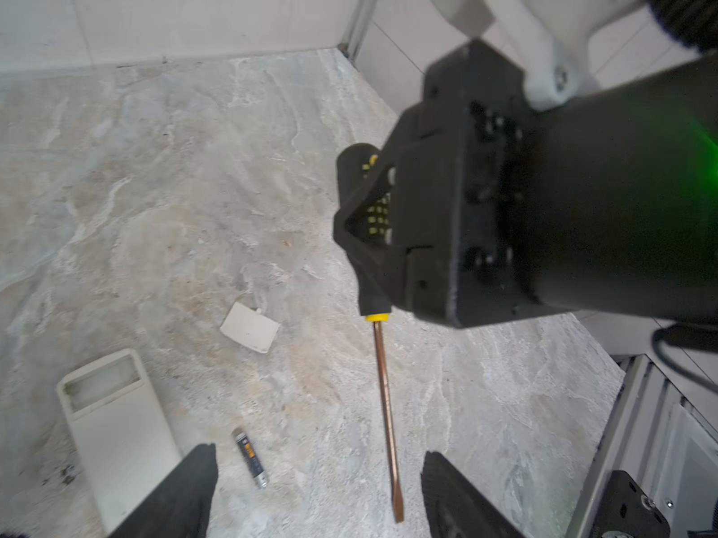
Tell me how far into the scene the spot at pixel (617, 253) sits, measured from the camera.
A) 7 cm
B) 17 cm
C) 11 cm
A)
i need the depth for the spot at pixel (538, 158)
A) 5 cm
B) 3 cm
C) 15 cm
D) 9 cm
D)
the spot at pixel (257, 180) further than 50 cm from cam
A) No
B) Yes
A)
